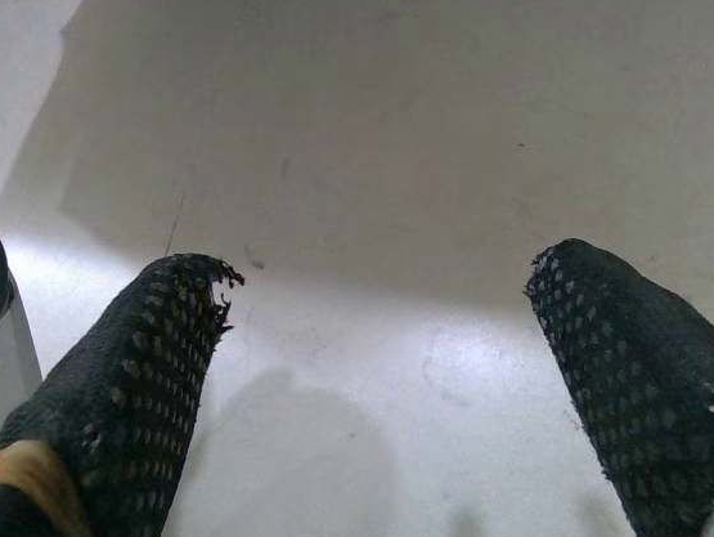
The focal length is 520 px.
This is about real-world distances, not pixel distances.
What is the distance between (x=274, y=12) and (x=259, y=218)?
0.240 metres

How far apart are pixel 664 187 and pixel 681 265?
5.9cm

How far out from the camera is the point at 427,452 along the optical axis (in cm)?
37.3

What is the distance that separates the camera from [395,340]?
404mm

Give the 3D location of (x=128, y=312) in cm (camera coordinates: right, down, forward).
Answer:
(-3.2, 0.6, 7.3)

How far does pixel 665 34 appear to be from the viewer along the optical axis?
1.344ft

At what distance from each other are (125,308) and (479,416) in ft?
1.091

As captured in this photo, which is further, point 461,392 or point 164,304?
point 461,392

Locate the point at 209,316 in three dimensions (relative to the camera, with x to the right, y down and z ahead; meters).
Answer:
(-0.026, 0.008, 0.090)

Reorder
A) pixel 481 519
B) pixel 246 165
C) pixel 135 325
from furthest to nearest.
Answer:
pixel 246 165, pixel 481 519, pixel 135 325

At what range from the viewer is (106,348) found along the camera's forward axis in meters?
0.067

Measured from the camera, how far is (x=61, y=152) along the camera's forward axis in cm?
59.1

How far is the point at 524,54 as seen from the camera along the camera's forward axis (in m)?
0.442

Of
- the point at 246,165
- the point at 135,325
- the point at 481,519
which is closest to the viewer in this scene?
the point at 135,325

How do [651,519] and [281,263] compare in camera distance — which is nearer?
[651,519]

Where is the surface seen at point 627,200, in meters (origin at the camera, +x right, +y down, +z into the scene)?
(0.195, -0.049, 0.383)

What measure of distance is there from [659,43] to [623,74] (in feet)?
0.118

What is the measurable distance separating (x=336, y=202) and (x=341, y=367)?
14.3 cm

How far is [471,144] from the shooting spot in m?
0.433

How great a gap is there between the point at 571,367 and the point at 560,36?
426 millimetres

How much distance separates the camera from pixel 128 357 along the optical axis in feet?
0.215

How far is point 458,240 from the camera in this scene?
1.356ft

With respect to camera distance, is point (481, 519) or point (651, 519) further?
point (481, 519)
